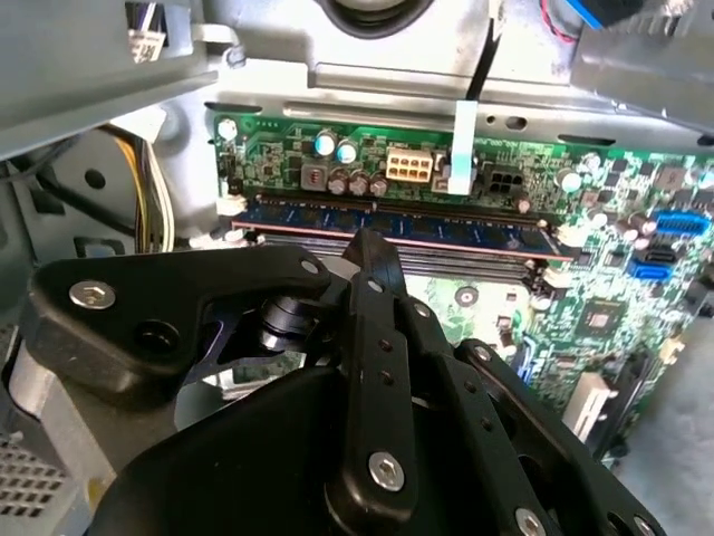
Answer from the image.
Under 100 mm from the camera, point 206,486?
yep
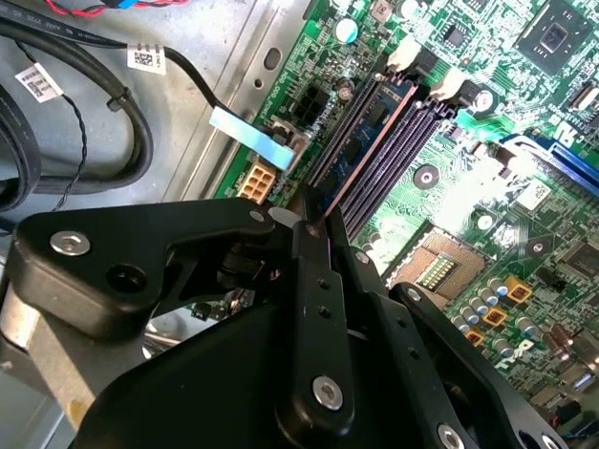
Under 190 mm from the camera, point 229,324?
yep
